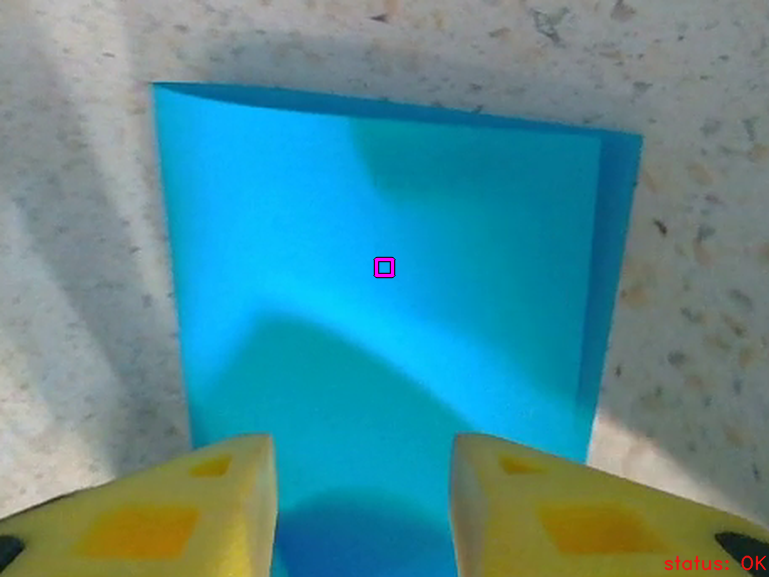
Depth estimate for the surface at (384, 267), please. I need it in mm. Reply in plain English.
Maybe 112 mm.
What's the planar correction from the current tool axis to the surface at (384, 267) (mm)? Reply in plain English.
You'd go 4 mm right and 16 mm up.
